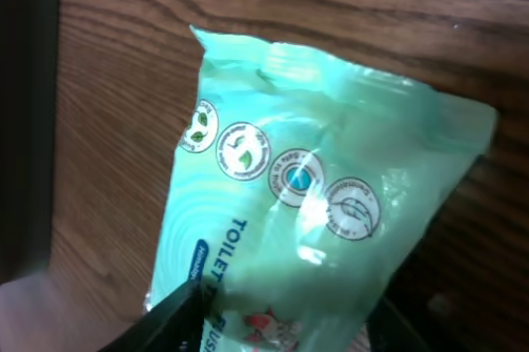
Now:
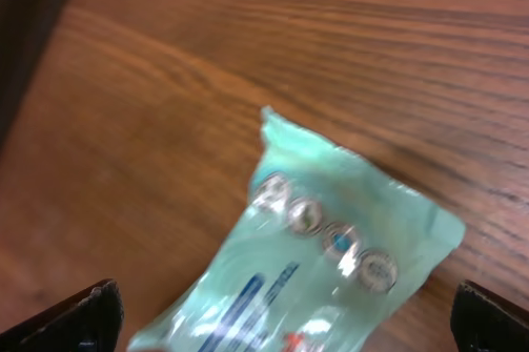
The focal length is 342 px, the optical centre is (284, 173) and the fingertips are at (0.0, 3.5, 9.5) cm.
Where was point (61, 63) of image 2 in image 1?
[75, 29]
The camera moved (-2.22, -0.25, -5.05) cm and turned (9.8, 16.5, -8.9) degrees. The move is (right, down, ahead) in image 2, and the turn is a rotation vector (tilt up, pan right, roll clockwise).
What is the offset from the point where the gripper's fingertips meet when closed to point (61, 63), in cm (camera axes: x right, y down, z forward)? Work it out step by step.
Match in image 1: (75, 29)
Lens distortion: small
With the camera's turn undone = (75, 29) rotated by (-9.8, -16.5, 8.9) degrees = (-42, 25)
Parallax in x = -42 - 61 = -103 px
Pixels from centre = -42 - 284 = -326 px
Depth = (focal length × move right - pixels from centre × move ahead) / parallax = (342 × (-2.22) - (-326) × (-5.05)) / (-103) = (-759.24 - 1646.3) / (-103) = -2405.54 / (-103) = 23.4 cm
Right of the camera ≈ -15.5 cm
Down from the camera ≈ -7.6 cm
Offset = (right, down, depth) - fingertips = (-15.5, -7.6, 23.4) - (0.0, 3.5, 9.5) = (-15.5, -11.1, 13.9) cm
Between the fingers? no
